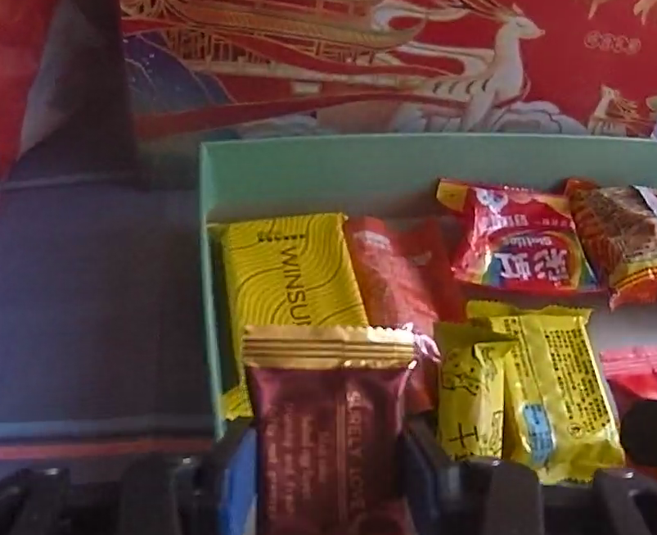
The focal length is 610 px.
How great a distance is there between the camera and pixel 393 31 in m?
0.277

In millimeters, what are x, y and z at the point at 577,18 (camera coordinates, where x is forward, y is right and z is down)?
(278, 129, -130)

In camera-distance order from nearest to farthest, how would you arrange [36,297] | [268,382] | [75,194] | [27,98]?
[268,382] < [36,297] < [27,98] < [75,194]

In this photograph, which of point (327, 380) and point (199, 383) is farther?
point (199, 383)

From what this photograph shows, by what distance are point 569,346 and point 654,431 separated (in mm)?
145

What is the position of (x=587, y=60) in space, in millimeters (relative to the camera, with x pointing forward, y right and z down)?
(300, 142, -115)

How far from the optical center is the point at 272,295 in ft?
0.866

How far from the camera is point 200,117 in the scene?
0.304 metres

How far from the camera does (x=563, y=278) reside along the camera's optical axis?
0.952 ft

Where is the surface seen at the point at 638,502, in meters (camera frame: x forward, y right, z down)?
(0.084, 0.050, 0.037)

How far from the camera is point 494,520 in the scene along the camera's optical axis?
82 mm

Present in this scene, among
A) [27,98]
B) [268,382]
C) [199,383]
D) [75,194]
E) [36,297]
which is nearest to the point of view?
[268,382]

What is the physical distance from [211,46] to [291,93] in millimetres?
49

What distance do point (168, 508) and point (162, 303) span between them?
0.211 m

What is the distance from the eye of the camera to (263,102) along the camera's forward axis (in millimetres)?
302

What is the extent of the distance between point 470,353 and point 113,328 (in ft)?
0.529

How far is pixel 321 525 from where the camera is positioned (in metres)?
0.136

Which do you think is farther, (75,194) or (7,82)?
(75,194)

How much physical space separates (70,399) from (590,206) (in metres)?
0.287

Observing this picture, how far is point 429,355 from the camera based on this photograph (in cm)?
24.8

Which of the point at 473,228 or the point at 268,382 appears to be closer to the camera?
the point at 268,382

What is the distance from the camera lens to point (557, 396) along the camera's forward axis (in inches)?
9.45
